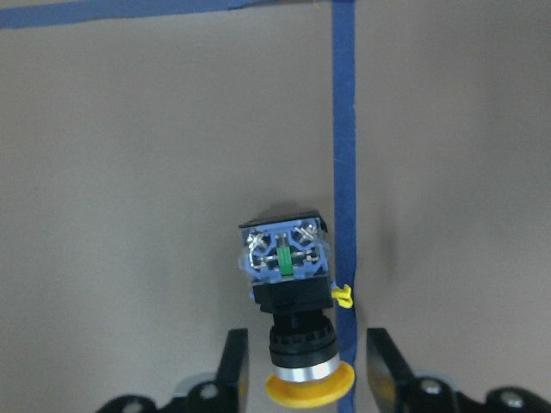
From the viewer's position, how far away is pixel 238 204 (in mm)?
186

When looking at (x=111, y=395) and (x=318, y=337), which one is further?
(x=111, y=395)

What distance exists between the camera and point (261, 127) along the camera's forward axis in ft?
0.592

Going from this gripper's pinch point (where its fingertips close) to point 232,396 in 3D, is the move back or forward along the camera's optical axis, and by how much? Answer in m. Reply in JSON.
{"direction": "back", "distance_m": 0.049}

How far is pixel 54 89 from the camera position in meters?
0.187

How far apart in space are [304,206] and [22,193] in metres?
0.137

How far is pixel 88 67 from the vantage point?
0.184 m

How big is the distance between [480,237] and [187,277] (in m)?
0.136

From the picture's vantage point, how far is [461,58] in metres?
0.170

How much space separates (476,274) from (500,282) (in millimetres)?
11

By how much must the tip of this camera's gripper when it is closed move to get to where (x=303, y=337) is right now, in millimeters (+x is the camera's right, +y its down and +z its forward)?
(-1, -5, 1)

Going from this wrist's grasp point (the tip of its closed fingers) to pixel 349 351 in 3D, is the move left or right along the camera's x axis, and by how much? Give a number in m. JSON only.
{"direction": "right", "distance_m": 0.022}

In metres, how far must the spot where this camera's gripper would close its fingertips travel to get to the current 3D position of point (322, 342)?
0.007

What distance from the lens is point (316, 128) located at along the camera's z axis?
17.8cm

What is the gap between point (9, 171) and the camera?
19.4 centimetres

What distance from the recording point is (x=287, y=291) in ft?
0.523

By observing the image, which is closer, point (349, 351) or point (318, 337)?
point (318, 337)

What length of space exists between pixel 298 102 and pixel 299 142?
0.017 metres

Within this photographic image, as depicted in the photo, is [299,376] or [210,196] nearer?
[299,376]

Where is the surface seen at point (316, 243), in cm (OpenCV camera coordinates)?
(1.6, 1.4, 15.8)

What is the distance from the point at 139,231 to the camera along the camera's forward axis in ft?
0.628

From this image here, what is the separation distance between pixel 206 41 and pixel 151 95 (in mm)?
35

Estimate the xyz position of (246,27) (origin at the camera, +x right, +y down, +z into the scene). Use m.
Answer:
(-0.013, -0.080, 0.176)

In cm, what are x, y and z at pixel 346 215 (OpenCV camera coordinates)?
(3.2, 0.3, 18.2)

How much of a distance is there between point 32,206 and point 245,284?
0.111 metres
